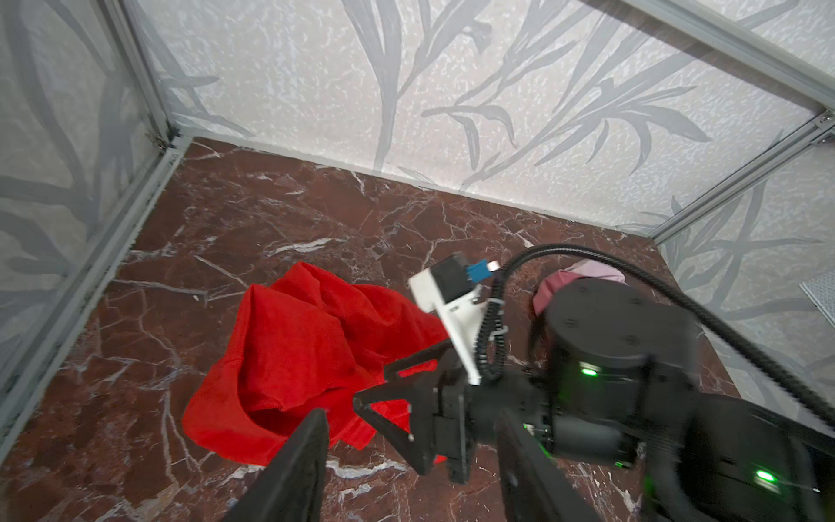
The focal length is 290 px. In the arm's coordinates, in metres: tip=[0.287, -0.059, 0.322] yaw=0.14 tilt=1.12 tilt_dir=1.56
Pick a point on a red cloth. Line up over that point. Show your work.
Red cloth: at (307, 353)
Going straight down, the gripper lands at: (328, 473)
Offset right in the image ≈ -0.045 m
Offset up in the image ≈ 0.094 m
Image right, in the arm's axes = (cos(yaw), sin(yaw)) = (cos(0.14), sin(0.14)) = (0.990, 0.140)
Image up, in the arm's axes = (-sin(yaw), cos(yaw)) = (-0.140, 0.990)
Move = offset right * image right + offset up * image up = -0.045 * (0.990, 0.140) + 0.094 * (-0.140, 0.990) = (-0.058, 0.087) m
Target = tip + move = (0.287, -0.059) + (-0.058, 0.087) = (0.229, 0.028) m
Length of the move = sqrt((-0.058)^2 + 0.087^2) = 0.105 m
Lined up before the move (within 0.02 m)? 0.105 >= 0.02, so no
